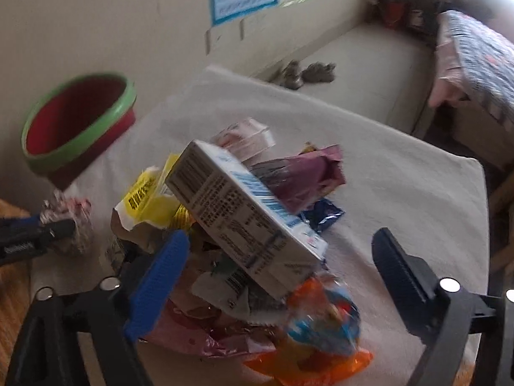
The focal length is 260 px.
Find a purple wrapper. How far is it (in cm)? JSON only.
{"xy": [301, 174], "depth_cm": 20.2}
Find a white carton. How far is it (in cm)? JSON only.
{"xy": [242, 212], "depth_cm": 14.5}
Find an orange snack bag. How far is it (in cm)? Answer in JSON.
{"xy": [314, 347], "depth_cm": 11.1}
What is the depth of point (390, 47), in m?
1.765
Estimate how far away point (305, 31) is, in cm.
133.7
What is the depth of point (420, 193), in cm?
30.3
